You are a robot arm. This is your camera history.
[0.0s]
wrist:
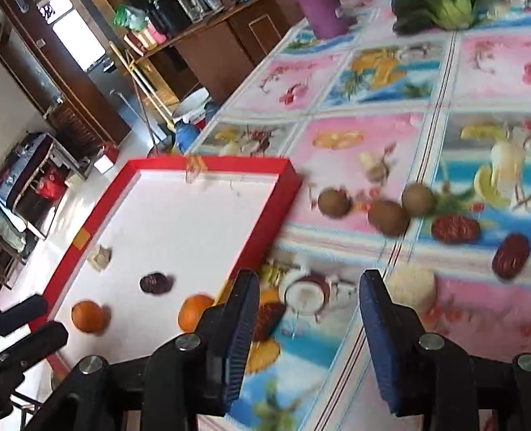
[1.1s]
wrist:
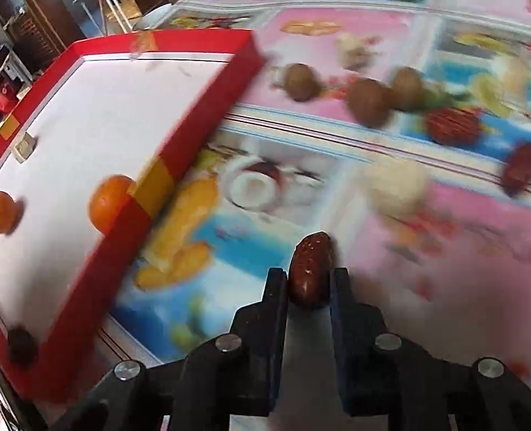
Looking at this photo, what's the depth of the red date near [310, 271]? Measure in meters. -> 0.125 m, roughly.
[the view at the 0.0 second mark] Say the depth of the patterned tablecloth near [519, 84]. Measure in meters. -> 0.217 m, roughly.
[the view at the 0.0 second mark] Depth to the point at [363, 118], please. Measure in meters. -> Estimated at 0.300 m.
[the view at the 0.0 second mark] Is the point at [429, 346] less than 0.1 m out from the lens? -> yes
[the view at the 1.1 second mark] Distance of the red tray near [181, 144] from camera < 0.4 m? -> yes
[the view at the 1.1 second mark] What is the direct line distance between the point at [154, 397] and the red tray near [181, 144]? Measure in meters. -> I get 0.138 m.
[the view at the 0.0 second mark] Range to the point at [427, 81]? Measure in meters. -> Roughly 0.287 m from the viewpoint.
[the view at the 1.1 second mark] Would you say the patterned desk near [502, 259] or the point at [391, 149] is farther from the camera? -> The point at [391, 149] is further away.
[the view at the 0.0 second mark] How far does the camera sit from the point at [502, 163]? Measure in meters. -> Looks like 0.190 m.
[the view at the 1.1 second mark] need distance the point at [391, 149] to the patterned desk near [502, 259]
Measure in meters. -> Somewhere around 0.076 m.
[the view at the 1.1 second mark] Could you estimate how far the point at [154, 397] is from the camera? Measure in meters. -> It's about 0.071 m away.
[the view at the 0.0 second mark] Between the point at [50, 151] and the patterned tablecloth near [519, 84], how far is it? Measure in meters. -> Somewhere around 3.962 m.
